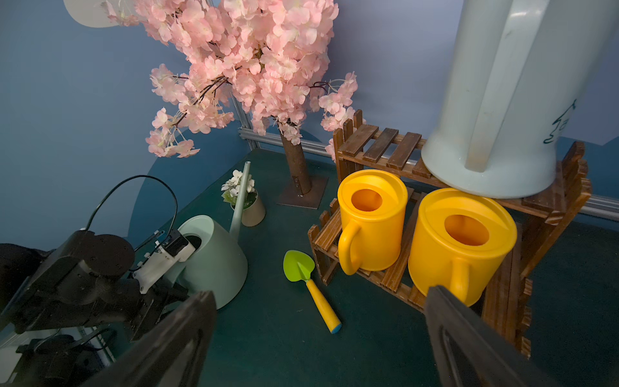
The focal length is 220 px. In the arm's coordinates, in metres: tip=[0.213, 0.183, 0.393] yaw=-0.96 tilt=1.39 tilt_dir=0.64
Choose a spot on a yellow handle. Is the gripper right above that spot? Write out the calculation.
Yellow handle: at (334, 324)
Going straight down, the gripper lands: below the image
Error right in the image: about -0.014 m
Error up in the image: about 0.137 m
Image right, in the arm's axes = (cos(yaw), sin(yaw)) = (cos(-0.96), sin(-0.96)) = (0.574, -0.819)
Image up, in the arm's axes = (-sin(yaw), cos(yaw)) = (0.819, 0.574)
Move = error right * image right + error up * image up = -0.014 * (0.574, -0.819) + 0.137 * (0.819, 0.574) = (0.104, 0.090) m
New position = tip + move = (0.213, 0.183) + (0.104, 0.090) = (0.317, 0.273) m
Distance to move = sqrt(0.104^2 + 0.090^2) = 0.138 m
Lined up (within 0.02 m)? 0.138 >= 0.02, so no
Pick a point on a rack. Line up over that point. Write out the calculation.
Rack: at (551, 208)
Going straight down, the gripper lands: below the image
Error right in the image: about 0.250 m
Error up in the image: about 0.130 m
Image right, in the arm's axes = (cos(yaw), sin(yaw)) = (cos(-0.96), sin(-0.96)) = (0.574, -0.819)
Image up, in the arm's axes = (-sin(yaw), cos(yaw)) = (0.819, 0.574)
Move = error right * image right + error up * image up = 0.250 * (0.574, -0.819) + 0.130 * (0.819, 0.574) = (0.250, -0.130) m
New position = tip + move = (0.213, 0.183) + (0.250, -0.130) = (0.463, 0.053) m
Distance to move = sqrt(0.250^2 + (-0.130)^2) = 0.282 m
Already lined up (within 0.02 m)? 0.282 >= 0.02, so no
